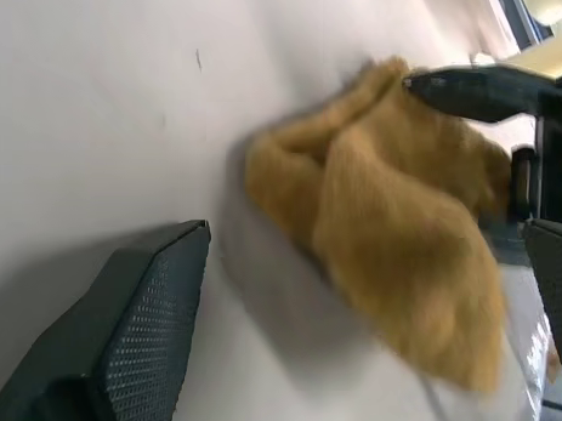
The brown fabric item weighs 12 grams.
- Guess how far the surface at (270,364) is from the lens. Measure in centimeters.
- 10.9 cm
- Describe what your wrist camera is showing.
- A crumpled, soft piece of mustard-brown fabric lies on a pale surface, with black gripper parts around the edges of the view.
- distance from camera to the surface at (289,363), in centimeters?
- 11.3 cm
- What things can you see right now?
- Brown fabric item, pale surface, black gripper parts
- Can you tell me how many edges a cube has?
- A cube has twelve edges.
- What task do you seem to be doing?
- I seem to be handling or picking up a soft fabric item from a pale surface.
- The sock @ (408,223) vs the surface at (54,180): is the first one nearer the camera?
- No
- Give me the depth of the surface at (140,13). Measure in centimeters.
- 11.2 cm
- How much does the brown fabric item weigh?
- The brown fabric item weighs 12 grams.
